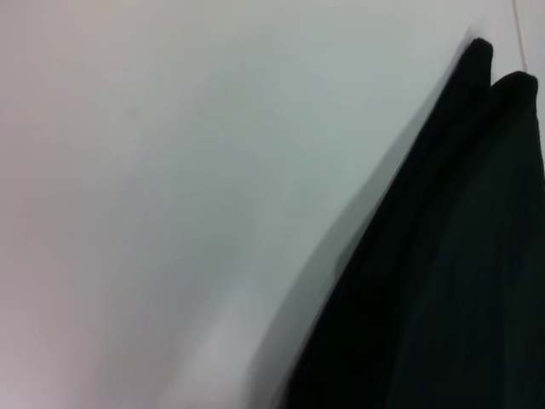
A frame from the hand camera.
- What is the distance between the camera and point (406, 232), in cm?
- 21.3 centimeters
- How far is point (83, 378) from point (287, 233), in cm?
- 8.0 centimeters
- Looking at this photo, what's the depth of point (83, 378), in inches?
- 4.8 inches
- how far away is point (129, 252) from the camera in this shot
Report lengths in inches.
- 5.1 inches
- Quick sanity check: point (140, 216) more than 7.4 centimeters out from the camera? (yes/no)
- yes
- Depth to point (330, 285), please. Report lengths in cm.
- 20.0 centimeters
